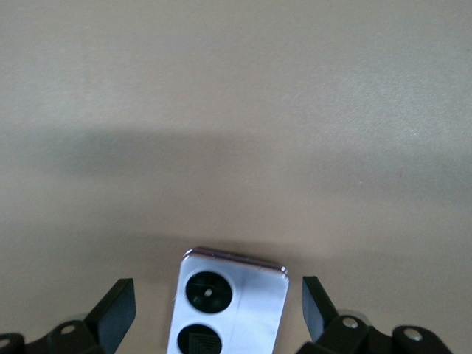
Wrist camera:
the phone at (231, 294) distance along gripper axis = 2.0 centimeters
